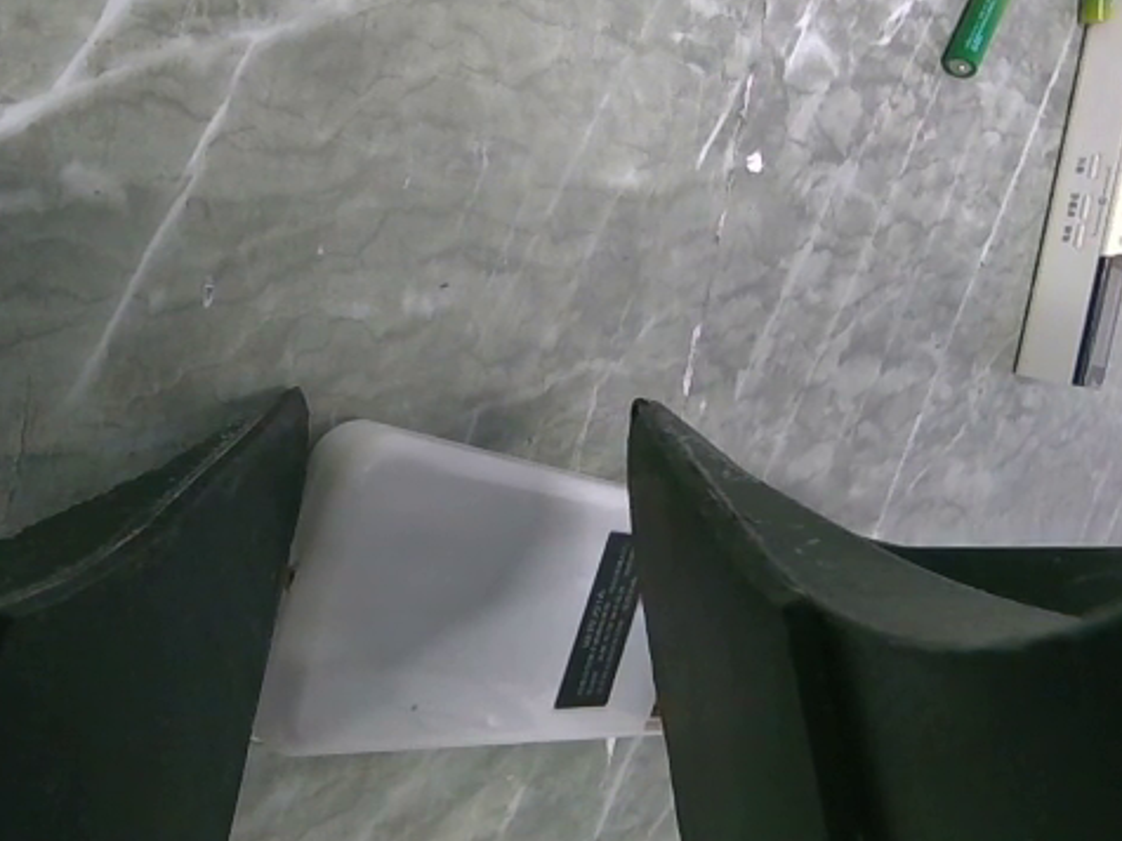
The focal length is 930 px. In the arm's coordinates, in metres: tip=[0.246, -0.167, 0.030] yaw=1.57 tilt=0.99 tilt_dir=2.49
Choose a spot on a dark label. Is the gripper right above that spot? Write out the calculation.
Dark label: at (592, 665)
Going straight down, the gripper lands at: (384, 391)
Offset right in the picture ≈ 0.039 m
Offset up in the picture ≈ -0.061 m
Picture right, in the arm's axes = (cos(yaw), sin(yaw)) = (cos(1.57), sin(1.57)) = (0.001, 1.000)
Picture up, in the arm's axes = (-sin(yaw), cos(yaw)) = (-1.000, 0.001)
Move = offset right × picture right + offset up × picture up = 0.039 × (0.001, 1.000) + (-0.061) × (-1.000, 0.001) = (0.061, 0.039) m
Goal = tip + move = (0.246, -0.167) + (0.061, 0.039) = (0.307, -0.128) m
Distance to move = √(0.061² + 0.039²) = 0.072 m
Lined up (within 0.02 m)? 0.072 ≥ 0.02, so no
